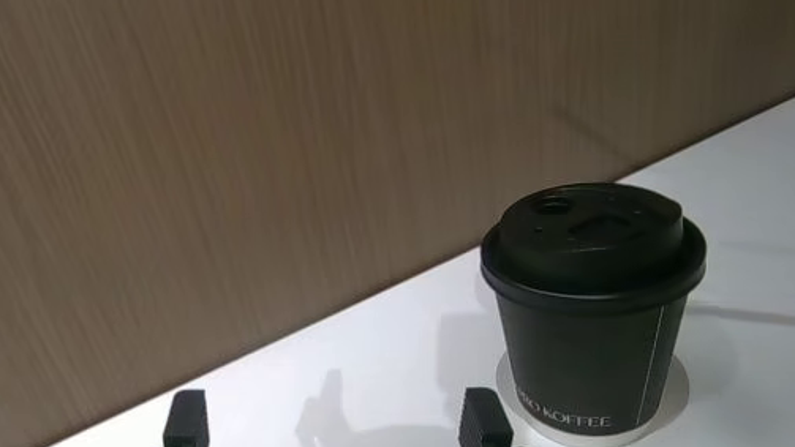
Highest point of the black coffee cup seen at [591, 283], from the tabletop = 11.8 cm.
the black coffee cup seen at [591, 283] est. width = 8.0 cm.
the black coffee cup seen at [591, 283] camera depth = 22.4 cm.
